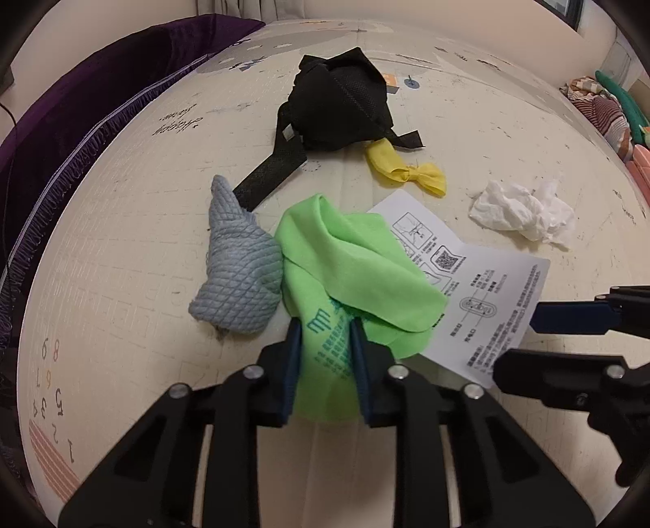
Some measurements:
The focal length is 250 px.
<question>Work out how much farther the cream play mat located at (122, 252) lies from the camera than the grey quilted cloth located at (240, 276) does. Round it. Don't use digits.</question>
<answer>two inches</answer>
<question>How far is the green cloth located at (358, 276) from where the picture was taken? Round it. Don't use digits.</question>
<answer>four inches</answer>
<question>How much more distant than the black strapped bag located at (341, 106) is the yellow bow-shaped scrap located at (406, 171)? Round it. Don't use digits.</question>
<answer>one inch</answer>
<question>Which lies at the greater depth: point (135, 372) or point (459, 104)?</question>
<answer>point (459, 104)</answer>
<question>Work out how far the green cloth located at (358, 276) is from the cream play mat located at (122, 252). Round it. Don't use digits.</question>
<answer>seven inches</answer>
